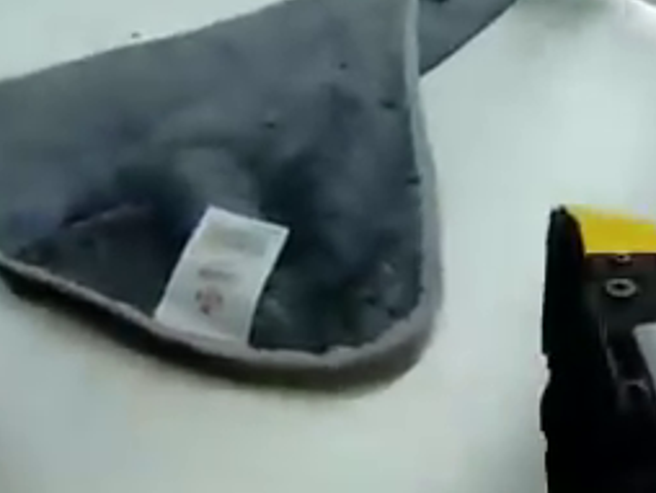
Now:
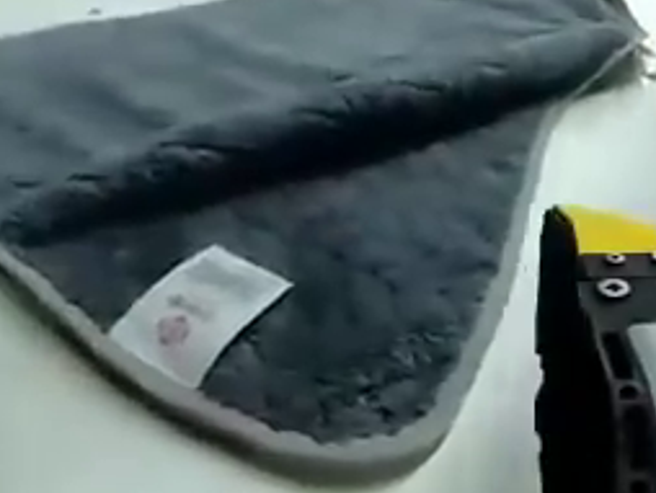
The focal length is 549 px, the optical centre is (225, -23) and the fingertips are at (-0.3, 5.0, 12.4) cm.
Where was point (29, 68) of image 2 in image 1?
[70, 94]
